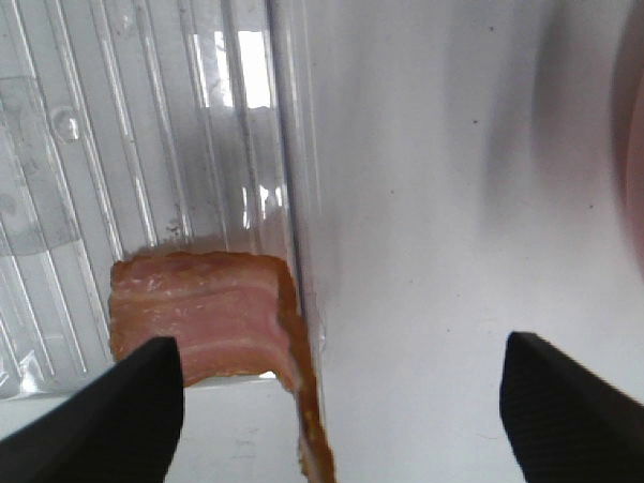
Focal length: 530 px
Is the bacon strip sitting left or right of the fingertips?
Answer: My answer: left.
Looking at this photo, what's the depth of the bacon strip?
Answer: 165 mm from the camera.
